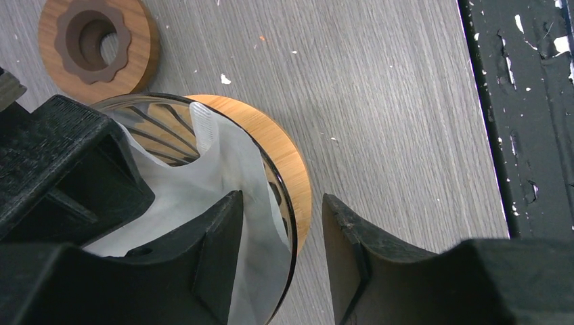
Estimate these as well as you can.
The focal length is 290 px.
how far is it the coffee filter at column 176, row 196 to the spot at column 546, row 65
0.274 m
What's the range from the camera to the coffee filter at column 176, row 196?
0.150 m
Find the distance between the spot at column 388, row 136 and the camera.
0.238 m
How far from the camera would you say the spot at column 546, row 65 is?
0.215 m
